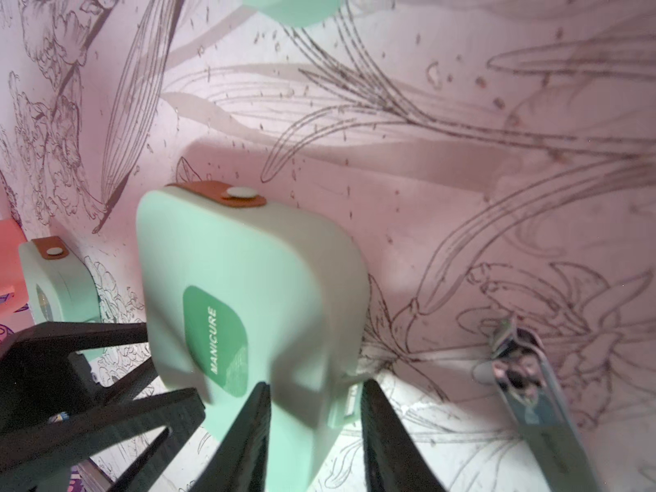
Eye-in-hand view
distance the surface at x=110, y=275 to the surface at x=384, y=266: 24.3 cm.
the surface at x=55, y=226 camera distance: 27.6 cm.
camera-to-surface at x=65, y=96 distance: 19.4 cm.
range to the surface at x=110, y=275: 22.6 cm.
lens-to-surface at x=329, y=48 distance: 8.7 cm.
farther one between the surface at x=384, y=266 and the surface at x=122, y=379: The surface at x=122, y=379.
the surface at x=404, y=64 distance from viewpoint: 7.8 cm.
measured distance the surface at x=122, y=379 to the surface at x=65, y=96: 19.6 cm.
